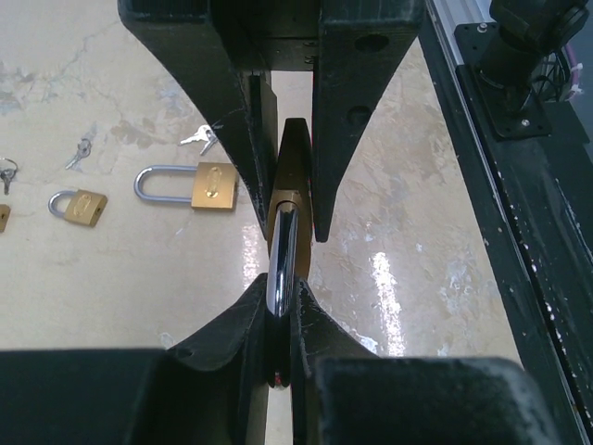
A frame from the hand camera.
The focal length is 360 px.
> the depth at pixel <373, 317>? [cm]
Approx. 34.9 cm.
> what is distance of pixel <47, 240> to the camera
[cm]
Approx. 37.8 cm.
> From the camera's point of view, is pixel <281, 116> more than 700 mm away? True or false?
False.
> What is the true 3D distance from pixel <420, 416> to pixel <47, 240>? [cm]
Approx. 44.7 cm.
